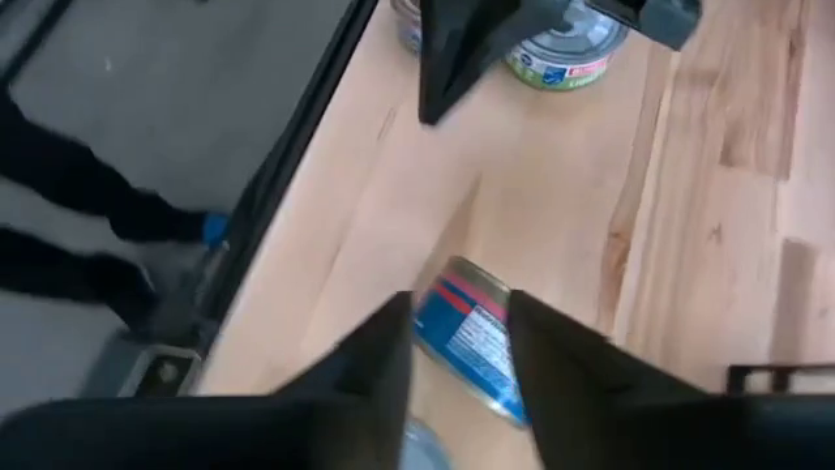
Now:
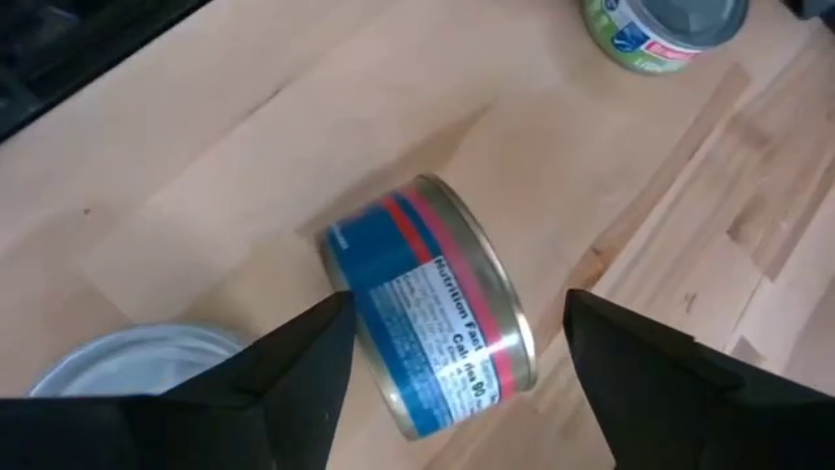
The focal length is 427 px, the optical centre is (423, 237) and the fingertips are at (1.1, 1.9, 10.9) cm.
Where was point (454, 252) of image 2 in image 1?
[484, 299]
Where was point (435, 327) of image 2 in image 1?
[494, 349]
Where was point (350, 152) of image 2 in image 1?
[402, 258]
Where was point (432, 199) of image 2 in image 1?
[460, 269]
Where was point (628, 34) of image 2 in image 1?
[551, 73]
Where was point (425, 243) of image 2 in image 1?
[465, 301]
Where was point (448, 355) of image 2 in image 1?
[508, 362]
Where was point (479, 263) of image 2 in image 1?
[501, 298]
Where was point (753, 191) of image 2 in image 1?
[725, 119]
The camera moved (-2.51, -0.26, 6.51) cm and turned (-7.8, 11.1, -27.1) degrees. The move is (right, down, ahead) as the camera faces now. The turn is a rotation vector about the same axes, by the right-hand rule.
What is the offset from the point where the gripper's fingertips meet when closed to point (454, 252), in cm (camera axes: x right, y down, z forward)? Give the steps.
Same point in image 1: (484, 299)
Lens distortion: small
With the camera's turn undone = (484, 299) rotated by (7.8, -11.1, 27.1) degrees = (383, 244)
Shift in x = 383 - 454 = -71 px
Pixels from centre = 383 - 423 = -40 px
Depth = (focal length · move right - pixels from centre · move ahead) / shift = (427 · (-2.51) - (-40) · 6.51) / (-71) = (-1071.77 - (-260.4)) / (-71) = -811.37 / (-71) = 11.4 cm
Right of the camera = (x - centre x) · depth / focal length = (454 - 423) · 11.4 / 427 = 0.8 cm
Down from the camera = (y - centre y) · depth / focal length = (252 - 237) · 11.4 / 427 = 0.4 cm
Offset = (right, down, depth) - fingertips = (0.8, 0.4, 11.4) - (1.1, 1.9, 10.9) = (-0.3, -1.5, 0.5) cm
Between the fingers? maybe
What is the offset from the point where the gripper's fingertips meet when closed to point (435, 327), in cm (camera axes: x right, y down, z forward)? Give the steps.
Same point in image 1: (494, 349)
Lens distortion: small
With the camera's turn undone = (494, 349) rotated by (7.8, -11.1, 27.1) degrees = (369, 291)
Shift in x = 369 - 435 = -66 px
Pixels from centre = 369 - 423 = -54 px
Depth = (focal length · move right - pixels from centre · move ahead) / shift = (427 · (-2.51) - (-54) · 6.51) / (-66) = (-1071.77 - (-351.54)) / (-66) = -720.23 / (-66) = 10.9 cm
Right of the camera = (x - centre x) · depth / focal length = (435 - 423) · 10.9 / 427 = 0.3 cm
Down from the camera = (y - centre y) · depth / focal length = (327 - 237) · 10.9 / 427 = 2.3 cm
Offset = (right, down, depth) - fingertips = (0.3, 2.3, 10.9) - (1.1, 1.9, 10.9) = (-0.8, 0.4, 0.0) cm
Between the fingers? yes
